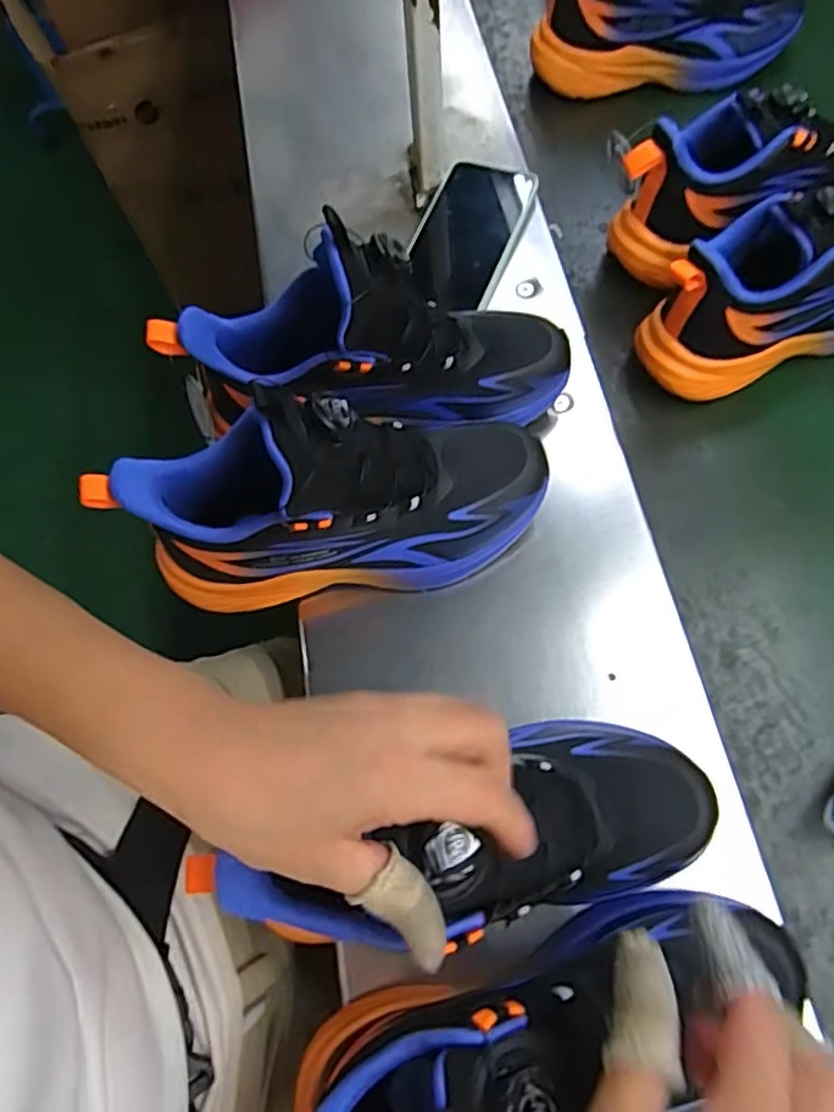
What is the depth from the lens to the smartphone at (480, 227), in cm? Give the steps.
Opposite edges: (502, 168), (434, 302)
Real size parallel to the image plane ≈ 12.1 cm
Size in the image = √((502 − 434)² + (302 − 168)²) = 150 px
Focal length ≈ 690 px
Distance from the camera = focal length × real size ÷ size in the image = 690 × 12.1 ÷ 150 = 55.7 cm
